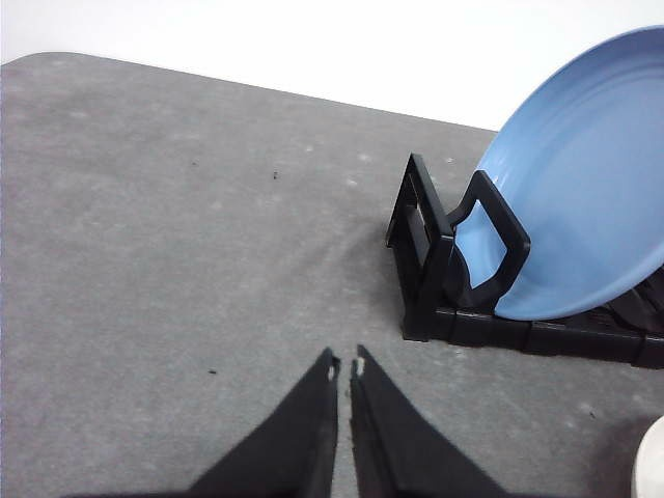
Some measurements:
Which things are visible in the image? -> Blue plate, black rack, grey surface, gripper fingers, partial white object
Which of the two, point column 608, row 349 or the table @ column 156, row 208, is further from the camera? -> table @ column 156, row 208
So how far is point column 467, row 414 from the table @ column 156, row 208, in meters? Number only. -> 0.276
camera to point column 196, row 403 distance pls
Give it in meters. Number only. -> 0.236
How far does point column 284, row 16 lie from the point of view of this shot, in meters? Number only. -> 0.647
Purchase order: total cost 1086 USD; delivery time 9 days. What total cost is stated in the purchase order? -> The stated total cost is 1086 USD.
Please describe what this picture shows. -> A blue plate rests in a black rack on a grey speckled surface, with dark gripper fingers at the bottom edge and part of a white object at the lower right.
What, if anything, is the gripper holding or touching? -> Nothing
